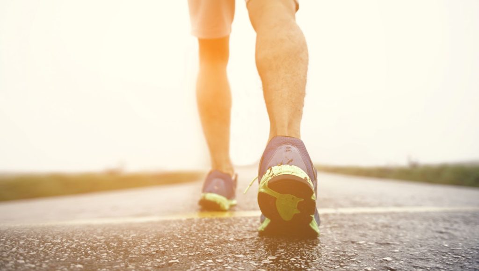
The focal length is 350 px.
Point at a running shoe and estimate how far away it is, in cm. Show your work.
Pixel: (287, 189)
Edges: (283, 137), (292, 234)
Apparent size = √((292 - 283)² + (234 - 137)²) = 97 px
True size ≈ 15.0 cm
Depth = focal length × true size / apparent size = 350 × 15.0 / 97 = 54.1 cm
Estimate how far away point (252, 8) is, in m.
0.653
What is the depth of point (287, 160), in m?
0.526
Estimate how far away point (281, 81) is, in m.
0.576
